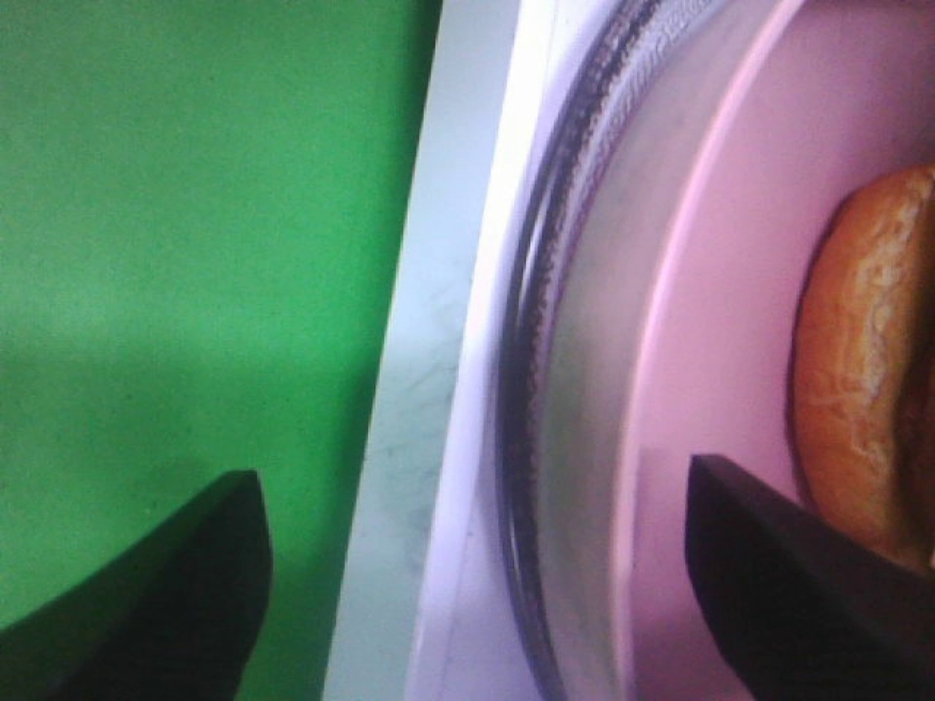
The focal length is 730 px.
### How far laterally do the gripper fingers have to travel to be aligned with the pink plate near <731, 364>? No need to be exact. Spell it out.
right: sixty millimetres

### Looking at the wrist camera feed, what's the up/down separation between the pink plate near <731, 364> and the gripper's pointing line? No need to be exact. Spell it out.
up: five millimetres

### Tell me the distance from the viewpoint to the pink plate near <731, 364>. No need to be exact. Spell it out.
one hundred sixty-five millimetres

